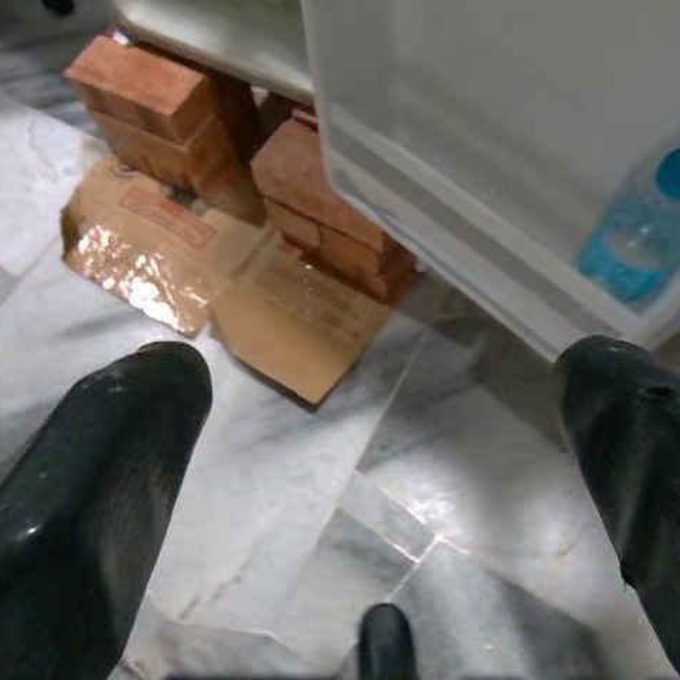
**Whats the length of the brown cardboard box at <136, 85>
a: 21.9 cm
b: 11.1 cm**
a: 21.9 cm

**Before the grasp: does the brown cardboard box at <136, 85> fit within a 7.1 cm grip aperture?
a: No
b: Yes**
a: No

**How far is the brown cardboard box at <136, 85> from where the picture was taken?
a: 56.8 cm
b: 82.3 cm**
b: 82.3 cm

